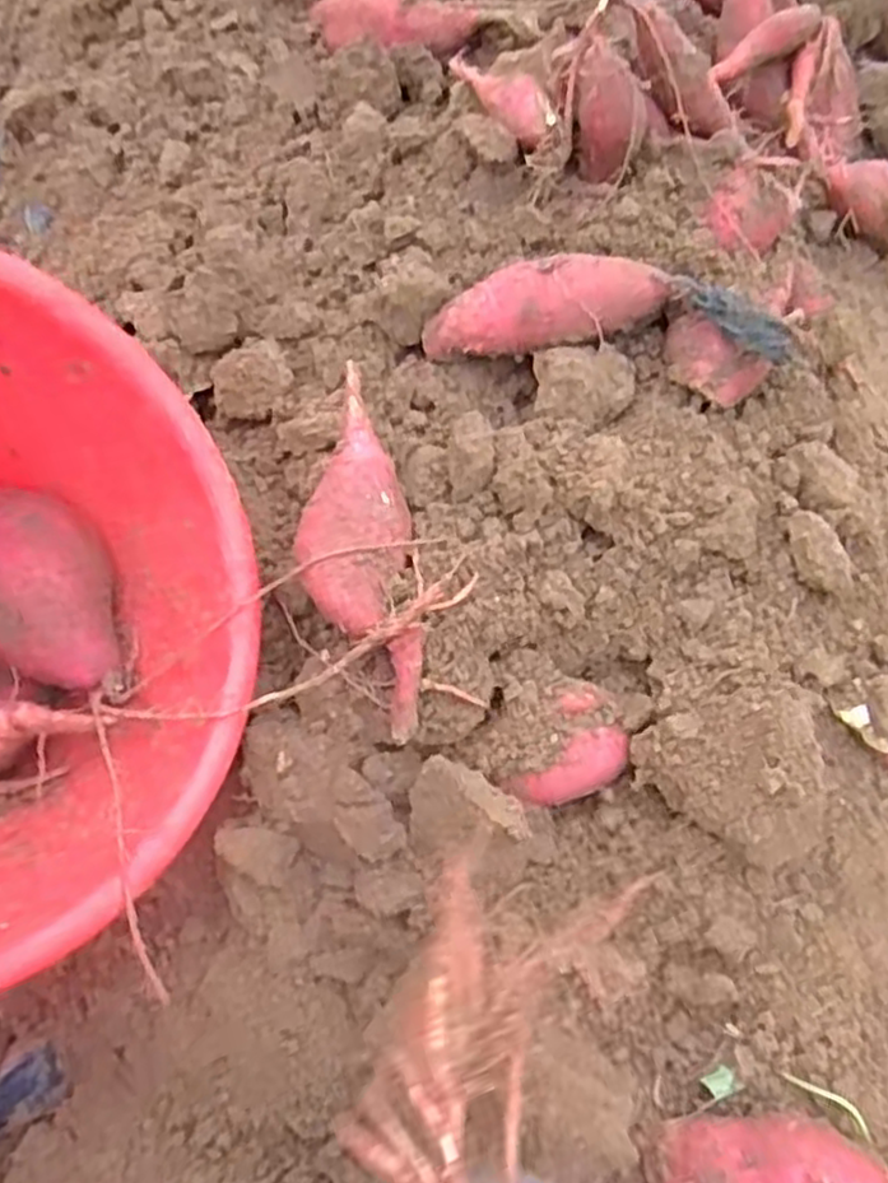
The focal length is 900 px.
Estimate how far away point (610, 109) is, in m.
0.567
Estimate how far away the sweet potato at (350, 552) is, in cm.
51.2
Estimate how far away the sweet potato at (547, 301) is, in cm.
58.6
